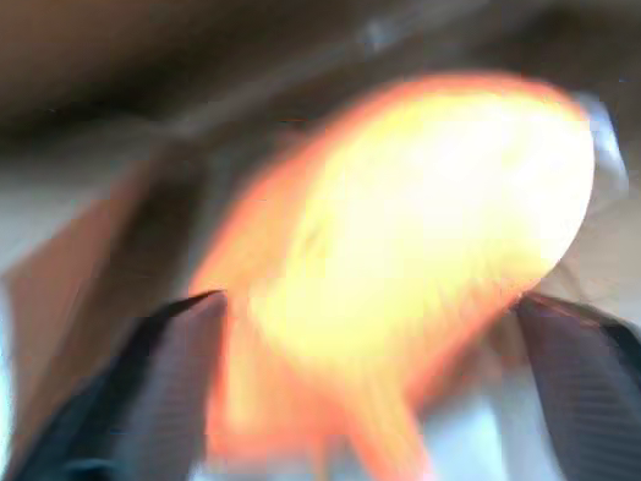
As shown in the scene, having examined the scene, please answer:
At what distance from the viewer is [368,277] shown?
9.8 cm

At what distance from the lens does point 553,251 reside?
0.324ft

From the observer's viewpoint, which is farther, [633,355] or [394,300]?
[394,300]

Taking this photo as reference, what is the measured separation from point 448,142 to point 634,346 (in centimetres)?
5.7

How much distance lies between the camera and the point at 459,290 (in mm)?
94

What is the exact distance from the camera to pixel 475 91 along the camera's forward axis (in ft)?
0.37

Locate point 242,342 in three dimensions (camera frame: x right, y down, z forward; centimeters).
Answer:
(-1.6, 2.1, 9.8)

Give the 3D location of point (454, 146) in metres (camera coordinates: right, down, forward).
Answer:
(0.030, -0.021, 0.107)

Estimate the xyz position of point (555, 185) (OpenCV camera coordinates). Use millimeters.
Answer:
(51, -12, 102)

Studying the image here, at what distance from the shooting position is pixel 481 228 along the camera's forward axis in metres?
0.10

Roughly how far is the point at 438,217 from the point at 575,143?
3.7cm

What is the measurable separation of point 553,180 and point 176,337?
82mm

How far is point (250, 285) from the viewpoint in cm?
10.3

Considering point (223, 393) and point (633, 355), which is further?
point (223, 393)

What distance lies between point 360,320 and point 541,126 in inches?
2.36

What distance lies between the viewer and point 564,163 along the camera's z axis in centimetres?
10.4

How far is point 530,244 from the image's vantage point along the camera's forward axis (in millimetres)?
97

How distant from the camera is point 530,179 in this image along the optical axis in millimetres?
102

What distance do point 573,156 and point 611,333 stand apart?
0.05 m
